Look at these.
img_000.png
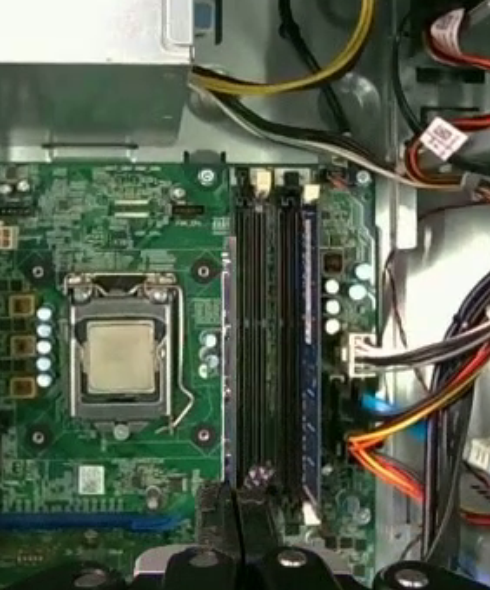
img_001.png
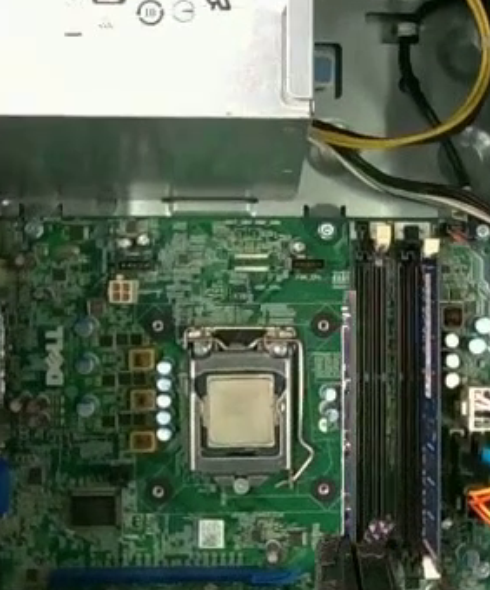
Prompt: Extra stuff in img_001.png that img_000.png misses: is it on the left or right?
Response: Left.

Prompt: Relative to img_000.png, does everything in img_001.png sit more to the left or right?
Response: Right.

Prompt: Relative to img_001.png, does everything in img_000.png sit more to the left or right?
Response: Left.

